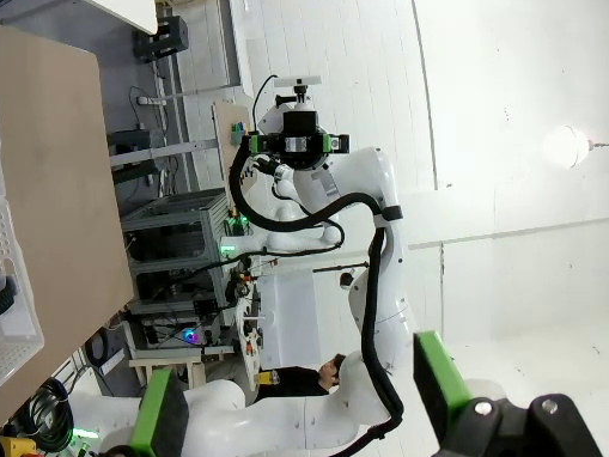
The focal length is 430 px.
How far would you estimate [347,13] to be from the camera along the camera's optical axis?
3.500 m

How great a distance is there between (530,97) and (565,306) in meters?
2.103

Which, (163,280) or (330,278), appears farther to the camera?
(330,278)

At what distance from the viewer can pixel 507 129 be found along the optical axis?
3579 millimetres

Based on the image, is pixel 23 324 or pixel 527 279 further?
pixel 527 279

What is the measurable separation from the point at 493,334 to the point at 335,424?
378.6 centimetres

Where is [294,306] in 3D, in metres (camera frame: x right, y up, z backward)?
(-0.056, -0.471, -2.585)

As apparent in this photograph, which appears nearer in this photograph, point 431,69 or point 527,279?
point 431,69

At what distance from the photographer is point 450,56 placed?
349.3 cm

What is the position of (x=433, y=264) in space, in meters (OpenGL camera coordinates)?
(1.205, -0.336, -3.926)

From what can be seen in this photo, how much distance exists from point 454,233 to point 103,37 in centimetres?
332.5

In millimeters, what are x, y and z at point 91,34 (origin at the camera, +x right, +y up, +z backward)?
(-1365, 1269, -2386)

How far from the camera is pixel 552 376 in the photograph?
3.128m

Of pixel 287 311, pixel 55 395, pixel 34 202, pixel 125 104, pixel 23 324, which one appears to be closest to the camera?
pixel 23 324

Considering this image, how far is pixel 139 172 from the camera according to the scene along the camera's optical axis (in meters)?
2.421

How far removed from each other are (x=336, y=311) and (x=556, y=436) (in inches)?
152.53

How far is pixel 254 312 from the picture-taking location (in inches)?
103.70

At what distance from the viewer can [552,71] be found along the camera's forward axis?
3.384 metres

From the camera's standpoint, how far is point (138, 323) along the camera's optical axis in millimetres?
2739

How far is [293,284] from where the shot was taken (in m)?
2.596

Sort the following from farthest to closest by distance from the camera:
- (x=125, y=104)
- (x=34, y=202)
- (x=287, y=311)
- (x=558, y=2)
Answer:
(x=558, y=2), (x=125, y=104), (x=287, y=311), (x=34, y=202)

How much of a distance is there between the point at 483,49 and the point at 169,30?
2.677 m

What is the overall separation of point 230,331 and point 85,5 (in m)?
2.348
